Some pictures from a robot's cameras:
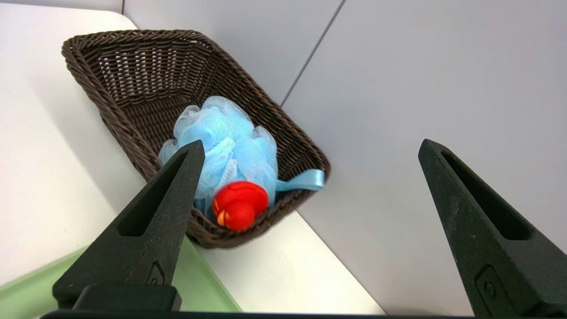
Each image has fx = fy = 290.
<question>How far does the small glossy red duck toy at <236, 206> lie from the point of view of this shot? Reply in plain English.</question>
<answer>Depth: 245 mm.</answer>
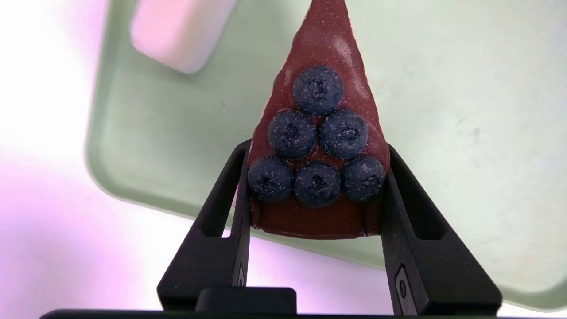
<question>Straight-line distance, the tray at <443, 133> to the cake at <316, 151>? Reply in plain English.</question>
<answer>Best guess: 146 mm.</answer>
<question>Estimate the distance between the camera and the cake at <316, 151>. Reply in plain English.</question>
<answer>About 102 mm from the camera.</answer>
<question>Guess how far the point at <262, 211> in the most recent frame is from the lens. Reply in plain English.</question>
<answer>Roughly 109 mm.</answer>
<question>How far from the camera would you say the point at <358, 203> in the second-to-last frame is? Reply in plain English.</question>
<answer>It's 366 mm away.</answer>
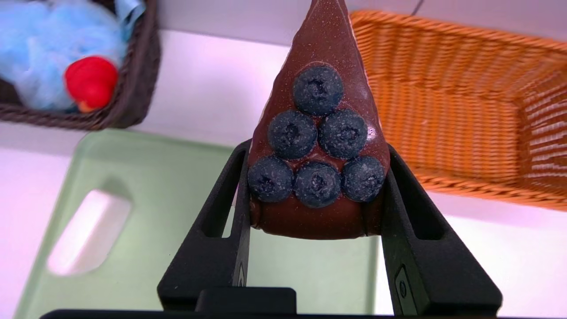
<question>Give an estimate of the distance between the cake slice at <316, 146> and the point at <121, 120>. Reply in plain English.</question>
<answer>296 mm or so.</answer>
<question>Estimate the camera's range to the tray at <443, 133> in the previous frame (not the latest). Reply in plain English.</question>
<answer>The camera is 205 mm from the tray at <443, 133> in the previous frame (not the latest).</answer>
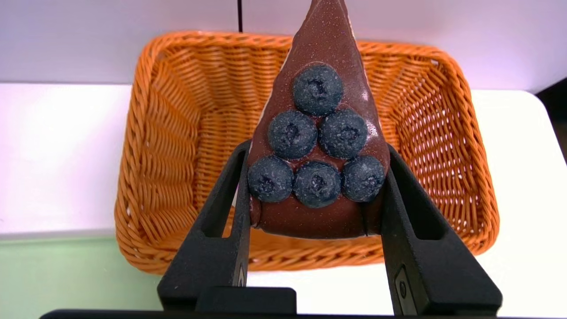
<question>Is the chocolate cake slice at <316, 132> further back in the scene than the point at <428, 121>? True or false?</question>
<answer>false</answer>
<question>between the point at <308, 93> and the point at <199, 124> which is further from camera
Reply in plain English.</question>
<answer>It's the point at <199, 124>.</answer>
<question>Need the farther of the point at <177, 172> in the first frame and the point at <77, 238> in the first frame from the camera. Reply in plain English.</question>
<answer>My answer is the point at <77, 238> in the first frame.</answer>
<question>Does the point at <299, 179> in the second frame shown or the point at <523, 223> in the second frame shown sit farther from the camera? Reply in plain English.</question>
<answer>The point at <523, 223> in the second frame shown sits farther back.</answer>
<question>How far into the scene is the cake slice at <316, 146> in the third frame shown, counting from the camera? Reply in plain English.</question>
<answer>103 mm from the camera.</answer>
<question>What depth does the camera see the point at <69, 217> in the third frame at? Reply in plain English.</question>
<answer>The point at <69, 217> in the third frame sits about 342 mm away.</answer>
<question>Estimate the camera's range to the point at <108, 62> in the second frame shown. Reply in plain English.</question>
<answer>213 mm from the camera.</answer>
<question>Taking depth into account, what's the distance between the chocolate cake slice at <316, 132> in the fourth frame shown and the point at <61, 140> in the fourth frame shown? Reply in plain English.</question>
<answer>319 mm or so.</answer>
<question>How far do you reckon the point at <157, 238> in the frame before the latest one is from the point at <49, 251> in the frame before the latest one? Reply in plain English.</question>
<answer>125 mm or so.</answer>
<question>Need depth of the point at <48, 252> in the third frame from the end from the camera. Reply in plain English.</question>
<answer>Estimated at 234 mm.</answer>
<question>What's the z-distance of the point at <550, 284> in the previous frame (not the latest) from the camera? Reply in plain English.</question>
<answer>333 mm, roughly.</answer>
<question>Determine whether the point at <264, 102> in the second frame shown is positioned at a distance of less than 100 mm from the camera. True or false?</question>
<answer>false</answer>
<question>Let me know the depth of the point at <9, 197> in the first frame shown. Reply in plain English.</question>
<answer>It's roughly 275 mm from the lens.</answer>
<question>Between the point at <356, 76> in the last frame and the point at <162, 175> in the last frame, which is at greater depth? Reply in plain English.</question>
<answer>The point at <162, 175> in the last frame is further.</answer>
